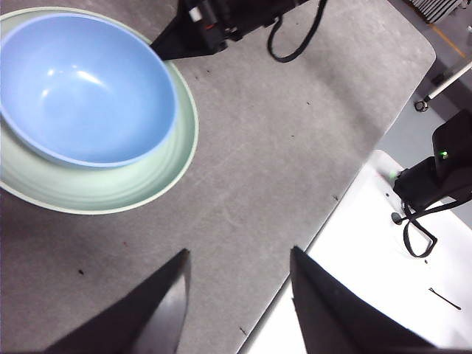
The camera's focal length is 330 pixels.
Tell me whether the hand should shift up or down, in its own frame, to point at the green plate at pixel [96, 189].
The gripper should go down.
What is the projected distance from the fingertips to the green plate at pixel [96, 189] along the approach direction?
Roughly 17.8 centimeters.
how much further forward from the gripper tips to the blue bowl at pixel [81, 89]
Around 23.3 centimeters forward.
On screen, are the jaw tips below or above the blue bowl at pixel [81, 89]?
The jaw tips appear below the blue bowl at pixel [81, 89] in the frame.
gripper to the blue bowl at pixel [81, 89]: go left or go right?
The answer is left.
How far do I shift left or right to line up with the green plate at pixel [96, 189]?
I'd say 13.3 centimeters left.
